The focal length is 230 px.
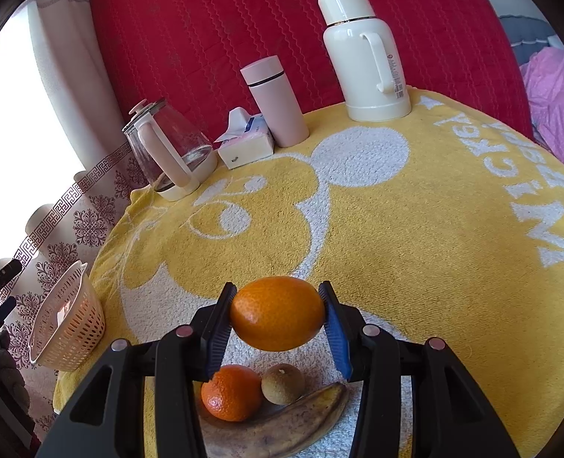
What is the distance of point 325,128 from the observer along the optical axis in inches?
14.78

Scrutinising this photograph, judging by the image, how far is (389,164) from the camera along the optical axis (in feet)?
0.767

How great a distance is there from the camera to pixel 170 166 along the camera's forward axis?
322 mm

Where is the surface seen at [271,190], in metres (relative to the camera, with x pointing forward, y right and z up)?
(0.278, -0.013, 0.048)

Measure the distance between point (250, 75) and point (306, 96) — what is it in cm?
43.0

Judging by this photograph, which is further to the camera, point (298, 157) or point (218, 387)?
point (298, 157)

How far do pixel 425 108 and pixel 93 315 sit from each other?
0.607 m

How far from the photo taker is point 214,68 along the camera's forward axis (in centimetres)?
62.1

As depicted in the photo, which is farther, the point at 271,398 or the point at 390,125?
the point at 390,125

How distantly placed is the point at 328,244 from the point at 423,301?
0.309 ft

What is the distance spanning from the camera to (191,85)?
658 mm

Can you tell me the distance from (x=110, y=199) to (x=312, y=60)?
0.852m

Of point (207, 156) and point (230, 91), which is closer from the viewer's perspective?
point (207, 156)

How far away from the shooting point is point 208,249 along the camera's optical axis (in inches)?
10.07

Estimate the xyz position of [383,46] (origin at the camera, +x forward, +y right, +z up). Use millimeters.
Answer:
(216, 144, 255)

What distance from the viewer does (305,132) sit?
0.373m

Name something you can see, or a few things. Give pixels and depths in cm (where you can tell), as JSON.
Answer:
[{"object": "glass kettle", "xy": [168, 148]}, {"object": "brown kiwi", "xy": [283, 383], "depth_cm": 10.4}, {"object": "red backing", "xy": [205, 41], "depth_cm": 56.6}, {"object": "pink flask", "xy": [276, 100], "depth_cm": 32.1}, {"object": "yellow towel", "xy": [409, 244], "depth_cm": 15.8}, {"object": "tissue pack", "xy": [244, 141], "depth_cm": 36.0}]

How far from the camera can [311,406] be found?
0.299ft
